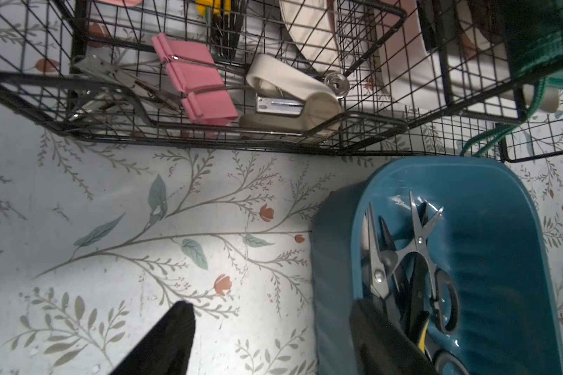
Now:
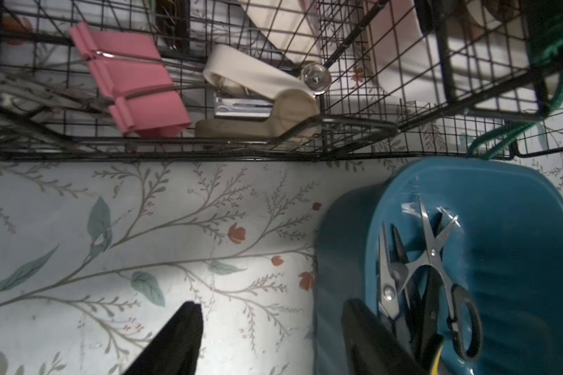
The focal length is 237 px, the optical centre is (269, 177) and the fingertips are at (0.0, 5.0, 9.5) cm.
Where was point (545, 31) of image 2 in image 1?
[521, 54]
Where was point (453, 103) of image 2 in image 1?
[451, 105]
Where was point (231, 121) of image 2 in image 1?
[271, 116]
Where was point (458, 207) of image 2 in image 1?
[441, 199]
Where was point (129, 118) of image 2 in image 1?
[198, 109]
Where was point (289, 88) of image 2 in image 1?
[318, 92]
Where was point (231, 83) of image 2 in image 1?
[268, 86]
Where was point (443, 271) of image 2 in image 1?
[428, 257]
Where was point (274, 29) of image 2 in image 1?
[308, 44]
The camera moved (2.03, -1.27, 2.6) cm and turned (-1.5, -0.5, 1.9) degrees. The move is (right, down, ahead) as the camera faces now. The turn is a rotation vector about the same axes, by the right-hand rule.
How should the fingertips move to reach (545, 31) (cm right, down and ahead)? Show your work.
Same point in image 1: (521, 54)
Lens distortion: small
With the camera's turn undone = (521, 54) rotated by (1.5, 0.5, -1.9) degrees = (525, 36)
Parallax in x = 525 − 545 = -20 px
Pixels from centre = 525 − 269 = 256 px
Depth = (focal length × move right − pixels from centre × move ahead) / parallax = (237 × 2.03 − 256 × 2.6) / (-20) = (481.11 − 665.6) / (-20) = -184.49 / (-20) = 9.2 cm
Right of the camera ≈ 10.7 cm
Down from the camera ≈ -5.4 cm
Offset = (right, down, depth) − fingertips = (10.7, -5.4, 9.2) − (0.0, 5.0, 9.5) = (10.7, -10.4, -0.3) cm
Would the fingertips close on that exact spot? no
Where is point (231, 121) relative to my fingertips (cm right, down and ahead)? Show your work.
Same point in image 1: (271, 116)
Lens distortion: small
With the camera's turn undone = (271, 116) rotated by (1.5, 0.5, -1.9) degrees = (271, 109)
Parallax in x = 271 − 231 = 40 px
Pixels from centre = 271 − 269 = 2 px
Depth = (focal length × move right − pixels from centre × move ahead) / parallax = (237 × 2.03 − 2 × 2.6) / 40 = (481.11 − 5.2) / 40 = 475.91 / 40 = 11.9 cm
Right of the camera ≈ -1.9 cm
Down from the camera ≈ -2.6 cm
Offset = (right, down, depth) − fingertips = (-1.9, -2.6, 11.9) − (0.0, 5.0, 9.5) = (-1.9, -7.6, 2.4) cm
Would the fingertips close on that exact spot? no
